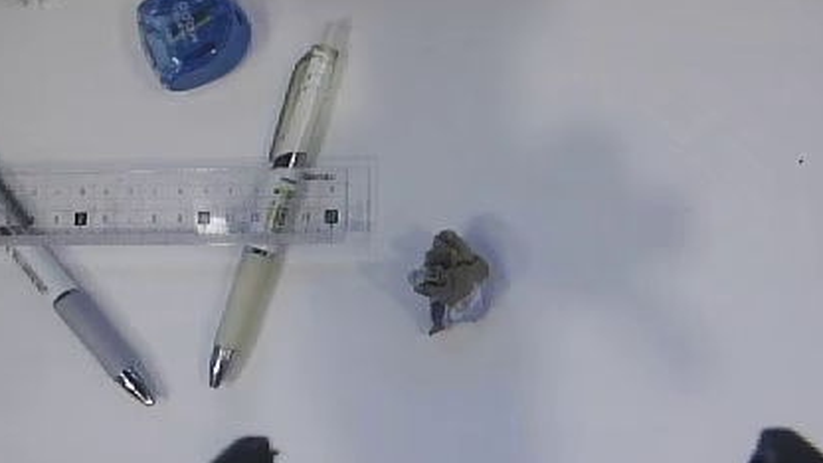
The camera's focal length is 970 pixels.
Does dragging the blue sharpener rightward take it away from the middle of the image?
no

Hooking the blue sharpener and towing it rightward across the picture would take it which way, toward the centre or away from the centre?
toward the centre

